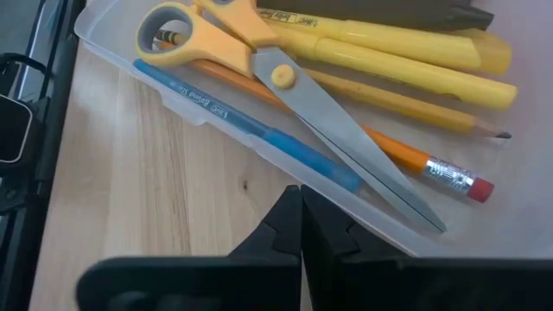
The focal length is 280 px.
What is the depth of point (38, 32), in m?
0.248
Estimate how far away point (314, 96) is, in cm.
11.6
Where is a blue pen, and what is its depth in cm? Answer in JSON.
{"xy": [339, 173], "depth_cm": 10.9}
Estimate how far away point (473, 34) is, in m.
0.107
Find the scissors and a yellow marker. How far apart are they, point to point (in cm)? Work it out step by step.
Scissors: at (254, 57), depth ≈ 12.7 cm
Yellow marker: at (461, 52), depth ≈ 10.1 cm
Offset in the image plane ≈ 7.8 cm
Depth offset = 12.7 - 10.1 = 2.6 cm
Distance = sqrt(offset in the image plane^2 + depth offset^2) = sqrt(7.8^2 + 2.6^2) = 8.2 cm
